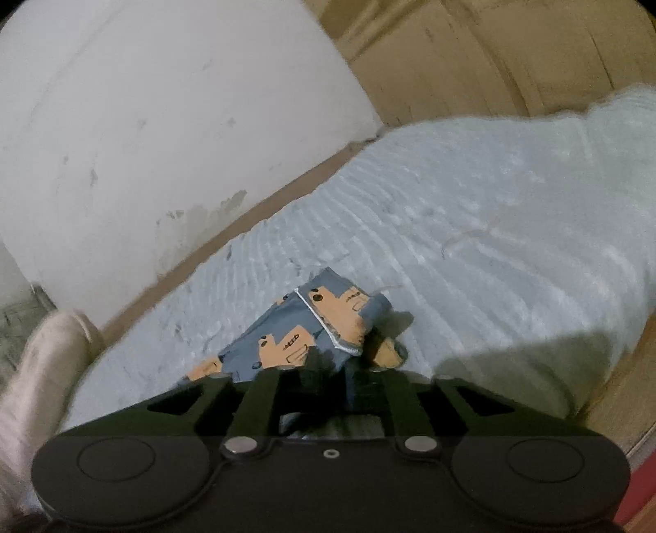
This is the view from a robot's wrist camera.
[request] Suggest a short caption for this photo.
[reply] Gripper over patterned cloth on a bed
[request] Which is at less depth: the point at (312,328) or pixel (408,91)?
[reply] point at (312,328)
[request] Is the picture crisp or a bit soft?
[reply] A bit soft
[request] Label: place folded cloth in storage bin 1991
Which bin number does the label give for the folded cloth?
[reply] Bin 1991
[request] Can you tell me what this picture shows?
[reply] A black gripper reaches towards a blue cloth item with an orange animal pattern, lying on a pale blue bed-like surface beside a white wall.
